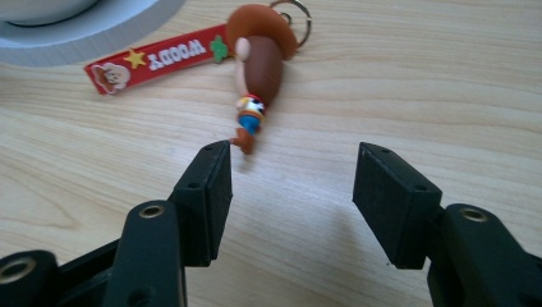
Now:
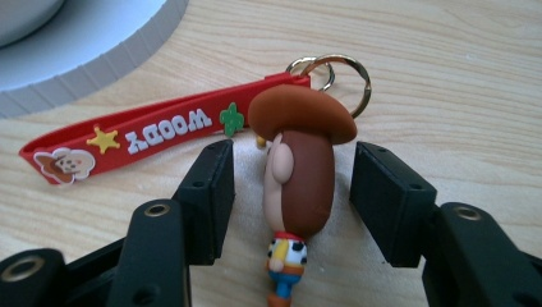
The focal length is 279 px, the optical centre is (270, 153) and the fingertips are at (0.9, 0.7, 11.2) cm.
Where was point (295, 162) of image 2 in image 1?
[252, 50]
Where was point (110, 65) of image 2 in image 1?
[137, 27]
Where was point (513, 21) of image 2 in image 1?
out of view
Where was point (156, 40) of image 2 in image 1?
[168, 11]
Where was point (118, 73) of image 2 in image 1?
[142, 33]
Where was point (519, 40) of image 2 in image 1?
out of view
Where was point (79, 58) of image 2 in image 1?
[117, 20]
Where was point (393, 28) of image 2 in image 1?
out of view
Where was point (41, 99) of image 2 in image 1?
[92, 48]
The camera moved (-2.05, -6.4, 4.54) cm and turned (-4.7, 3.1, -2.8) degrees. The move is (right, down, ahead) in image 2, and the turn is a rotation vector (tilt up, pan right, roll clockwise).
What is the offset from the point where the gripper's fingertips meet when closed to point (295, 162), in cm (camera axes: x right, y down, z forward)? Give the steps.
Match in image 1: (252, 50)
Lens distortion: small
Corrected for the turn = (252, 50) rotated by (4.7, -3.1, 2.8) degrees = (242, 21)
Shift in y = 21 - 162 = -141 px
Pixels from centre = 21 - 153 = -132 px
Depth = (focal length × move down - pixels from centre × move ahead) / shift = (279 × (-6.4) - (-132) × 4.54) / (-141) = (-1785.6 - (-599.28)) / (-141) = -1186.32 / (-141) = 8.4 cm
Right of the camera = (x - centre x) × depth / focal length = (295 - 270) × 8.4 / 279 = 0.8 cm
Down from the camera = (y - centre y) × depth / focal length = (162 - 153) × 8.4 / 279 = 0.3 cm
Offset = (right, down, depth) - fingertips = (0.8, 0.3, 8.4) - (0.9, 0.7, 11.2) = (-0.1, -0.4, -2.8) cm
Between the fingers? maybe
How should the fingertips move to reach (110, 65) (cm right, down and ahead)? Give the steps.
Match in image 1: (137, 27)
Lens distortion: small
Corrected for the turn = (137, 27) rotated by (4.7, -3.1, 2.8) degrees = (119, -13)
Shift in y = -13 - 65 = -78 px
Pixels from centre = -13 - 153 = -166 px
Depth = (focal length × move down - pixels from centre × move ahead) / shift = (279 × (-6.4) - (-166) × 4.54) / (-78) = (-1785.6 - (-753.64)) / (-78) = -1031.96 / (-78) = 13.2 cm
Right of the camera = (x - centre x) × depth / focal length = (110 - 270) × 13.2 / 279 = -7.6 cm
Down from the camera = (y - centre y) × depth / focal length = (65 - 153) × 13.2 / 279 = -4.2 cm
Offset = (right, down, depth) - fingertips = (-7.6, -4.2, 13.2) - (0.9, 0.7, 11.2) = (-8.5, -4.9, 2.0) cm
Between the fingers? no
